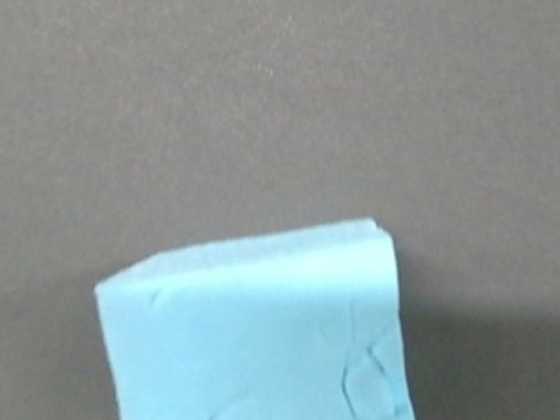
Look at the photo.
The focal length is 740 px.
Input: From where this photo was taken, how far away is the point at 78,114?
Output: 20.0 centimeters
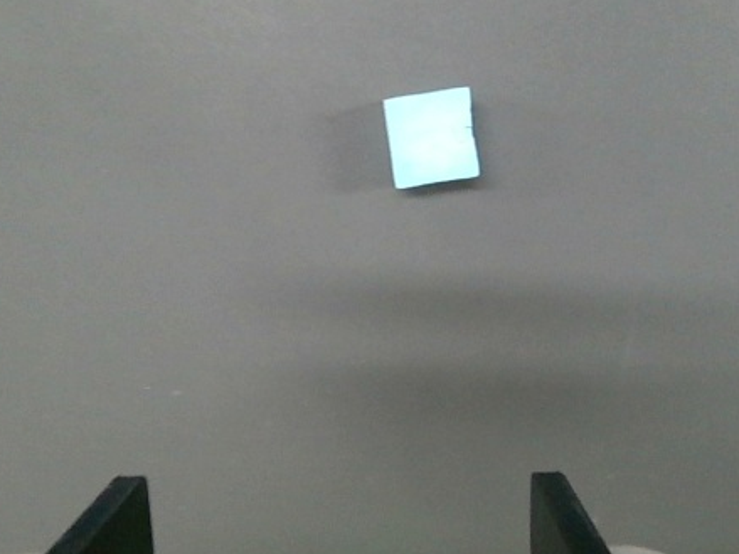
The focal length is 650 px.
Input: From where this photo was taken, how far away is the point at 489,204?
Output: 51.7 centimeters
